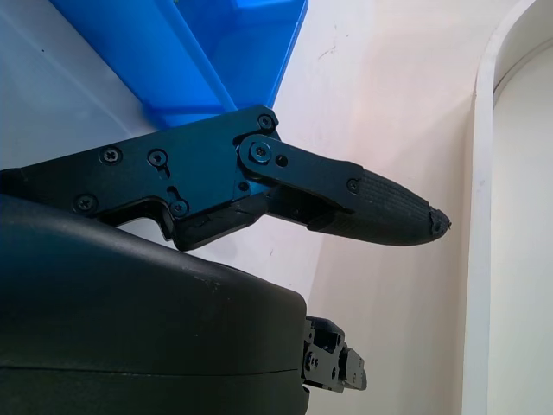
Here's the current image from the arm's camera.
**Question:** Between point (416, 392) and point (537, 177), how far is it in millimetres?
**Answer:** Approximately 421 millimetres

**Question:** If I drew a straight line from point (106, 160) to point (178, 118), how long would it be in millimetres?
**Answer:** Approximately 151 millimetres

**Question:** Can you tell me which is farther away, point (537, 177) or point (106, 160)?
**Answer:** Point (537, 177)

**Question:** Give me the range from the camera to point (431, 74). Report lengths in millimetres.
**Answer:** Approximately 678 millimetres

